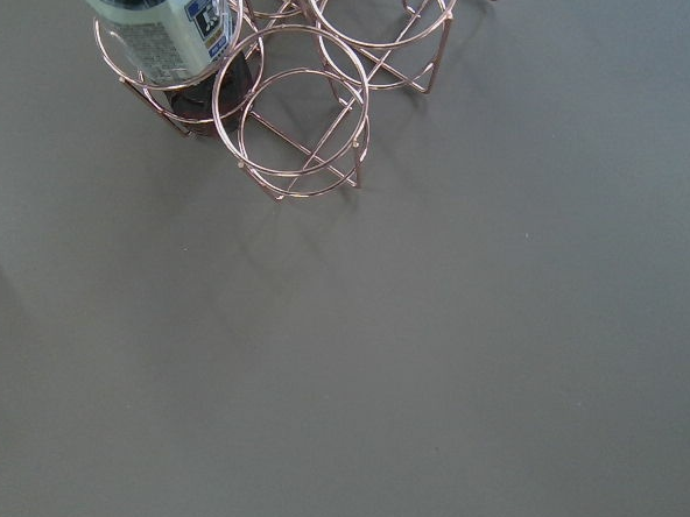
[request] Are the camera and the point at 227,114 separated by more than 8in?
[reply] yes
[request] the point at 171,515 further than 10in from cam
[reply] yes
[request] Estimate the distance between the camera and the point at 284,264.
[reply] 16.1in
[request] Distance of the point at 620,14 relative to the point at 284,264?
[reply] 12.5in
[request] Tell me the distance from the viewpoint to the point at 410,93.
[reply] 16.4in
